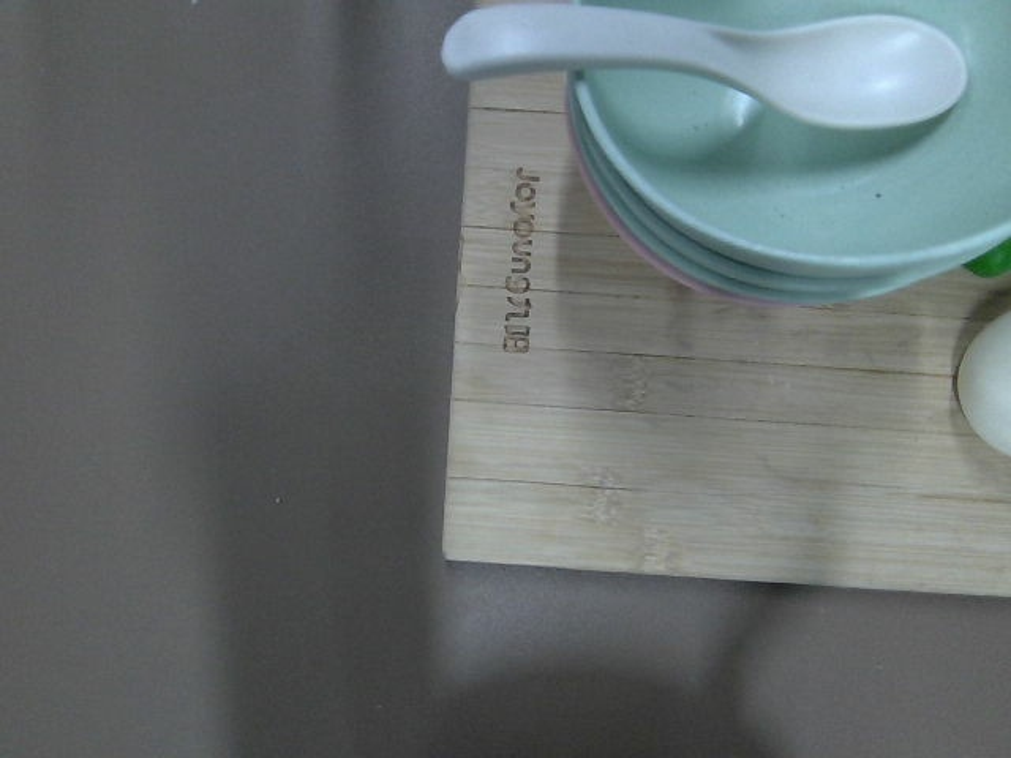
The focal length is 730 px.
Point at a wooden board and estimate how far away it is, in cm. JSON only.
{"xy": [632, 457], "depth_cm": 28.5}
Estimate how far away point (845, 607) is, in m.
0.298
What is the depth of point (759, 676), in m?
0.301
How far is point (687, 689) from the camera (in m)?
0.302
